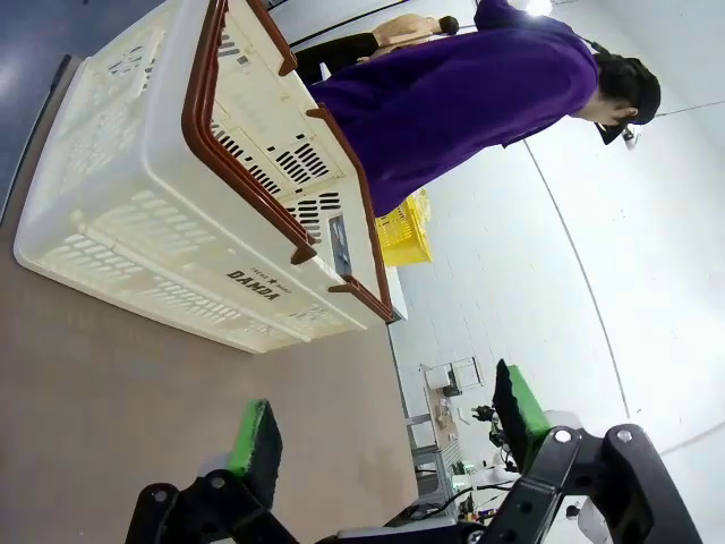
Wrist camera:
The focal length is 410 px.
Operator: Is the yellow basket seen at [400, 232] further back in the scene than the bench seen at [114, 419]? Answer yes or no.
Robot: Yes
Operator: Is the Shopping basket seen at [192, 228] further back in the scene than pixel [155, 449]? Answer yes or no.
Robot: No
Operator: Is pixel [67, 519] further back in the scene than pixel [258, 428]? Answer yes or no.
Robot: Yes
